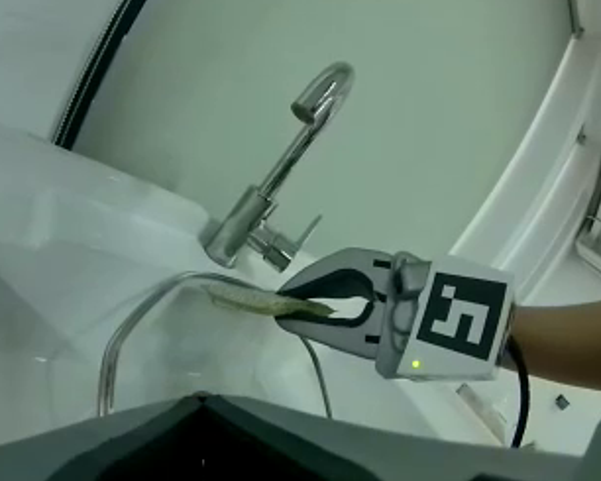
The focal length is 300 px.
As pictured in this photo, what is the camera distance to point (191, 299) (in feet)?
1.038

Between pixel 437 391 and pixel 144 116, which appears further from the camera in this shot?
pixel 437 391

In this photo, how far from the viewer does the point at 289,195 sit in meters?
0.681

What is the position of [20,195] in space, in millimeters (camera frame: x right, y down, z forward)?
(-264, -49, 201)

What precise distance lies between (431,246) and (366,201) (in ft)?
1.930

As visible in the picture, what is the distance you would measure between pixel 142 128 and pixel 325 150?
0.400 metres

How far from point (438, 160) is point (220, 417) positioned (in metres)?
1.080

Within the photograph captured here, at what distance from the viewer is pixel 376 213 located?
36.29 inches

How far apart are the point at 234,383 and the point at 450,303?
1.062 ft

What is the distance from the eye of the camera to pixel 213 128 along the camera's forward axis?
492mm

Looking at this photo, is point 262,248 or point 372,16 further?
point 372,16

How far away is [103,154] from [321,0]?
1.602ft

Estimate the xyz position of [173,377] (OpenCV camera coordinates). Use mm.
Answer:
(-151, 177, 328)

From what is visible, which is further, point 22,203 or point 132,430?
point 22,203

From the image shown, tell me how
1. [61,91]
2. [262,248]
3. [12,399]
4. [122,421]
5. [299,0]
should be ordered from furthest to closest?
[299,0] → [262,248] → [61,91] → [12,399] → [122,421]

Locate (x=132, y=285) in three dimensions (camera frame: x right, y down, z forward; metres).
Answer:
(-0.163, 0.045, 0.258)

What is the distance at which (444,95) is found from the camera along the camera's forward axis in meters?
0.854

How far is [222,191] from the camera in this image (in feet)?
1.860

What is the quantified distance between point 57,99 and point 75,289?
0.204 meters

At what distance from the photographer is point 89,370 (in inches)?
9.47

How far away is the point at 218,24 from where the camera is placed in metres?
0.411

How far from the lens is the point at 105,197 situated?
0.928ft

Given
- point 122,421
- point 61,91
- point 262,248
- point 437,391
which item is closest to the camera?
point 122,421
